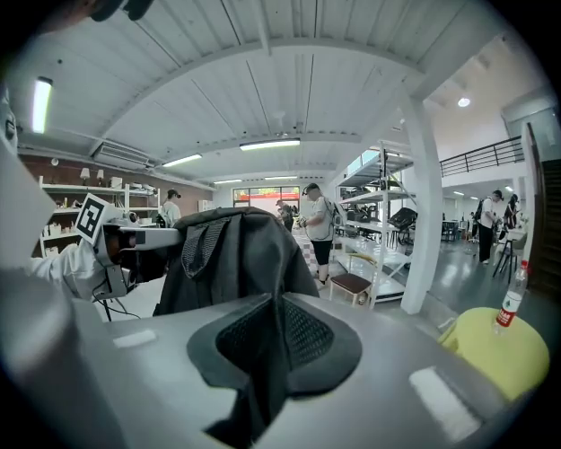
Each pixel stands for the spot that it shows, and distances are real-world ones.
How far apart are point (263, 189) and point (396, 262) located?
4.689 meters

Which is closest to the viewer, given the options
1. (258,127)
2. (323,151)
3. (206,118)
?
(206,118)

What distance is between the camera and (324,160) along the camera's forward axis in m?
3.982

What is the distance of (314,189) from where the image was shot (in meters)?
1.997

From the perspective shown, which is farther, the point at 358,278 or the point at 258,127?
the point at 258,127

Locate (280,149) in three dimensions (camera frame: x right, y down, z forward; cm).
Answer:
(0.4, -194.8, 325.0)

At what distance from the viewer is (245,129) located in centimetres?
235.3

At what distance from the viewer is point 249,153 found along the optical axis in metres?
3.340

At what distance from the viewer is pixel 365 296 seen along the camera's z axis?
4.947 feet

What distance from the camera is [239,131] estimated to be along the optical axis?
2389 millimetres

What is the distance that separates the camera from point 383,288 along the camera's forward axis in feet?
4.939

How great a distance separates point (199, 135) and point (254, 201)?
3.121 metres

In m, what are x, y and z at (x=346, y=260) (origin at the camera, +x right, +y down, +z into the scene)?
(1.464, 0.797, 2.749)

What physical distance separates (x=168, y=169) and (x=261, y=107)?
3.873 m

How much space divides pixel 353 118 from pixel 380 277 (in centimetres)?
259.3

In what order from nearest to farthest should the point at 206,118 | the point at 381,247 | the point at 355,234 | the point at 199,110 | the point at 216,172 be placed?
the point at 381,247 → the point at 199,110 → the point at 206,118 → the point at 355,234 → the point at 216,172

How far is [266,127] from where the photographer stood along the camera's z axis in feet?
7.601

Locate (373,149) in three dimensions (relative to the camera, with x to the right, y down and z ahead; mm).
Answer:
(5075, -4088, 5973)

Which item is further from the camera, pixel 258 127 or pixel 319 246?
pixel 258 127

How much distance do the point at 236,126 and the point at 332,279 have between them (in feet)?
9.935

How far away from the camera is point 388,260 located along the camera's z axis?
139.8cm

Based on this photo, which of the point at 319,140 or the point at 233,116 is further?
the point at 319,140

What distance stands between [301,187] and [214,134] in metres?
3.459
